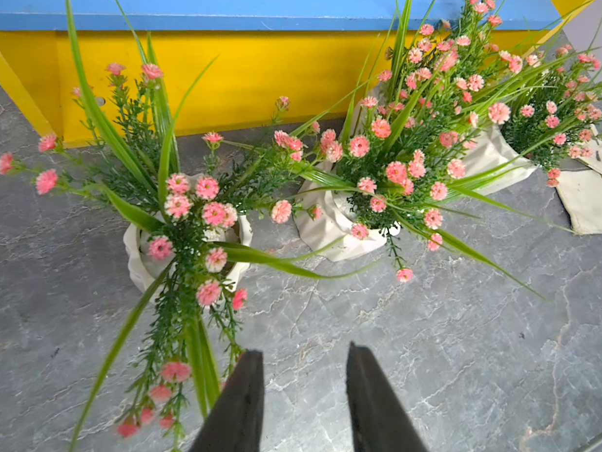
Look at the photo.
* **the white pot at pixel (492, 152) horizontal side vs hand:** right
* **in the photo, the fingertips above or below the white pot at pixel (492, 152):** below
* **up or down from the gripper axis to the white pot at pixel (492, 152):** down
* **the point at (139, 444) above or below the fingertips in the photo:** below
